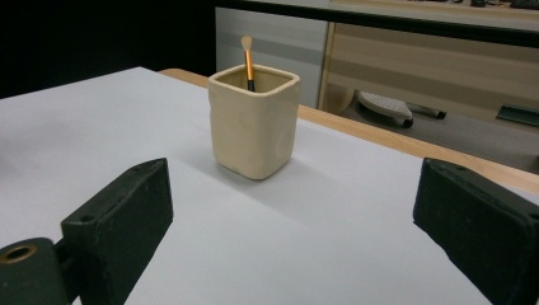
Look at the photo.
Query: how long is the cream square cup actually, not in the image
Result: 134 millimeters
Query: would the cream square cup be more than 200 millimeters across
Reply YES or NO.
Result: NO
Query: Now find how far the slim brush seen at (248, 61) is from the cream square cup seen at (254, 120).
Result: 96 millimeters
Query: Tell me the distance from the viewpoint to the slim brush.
Result: 324 millimeters
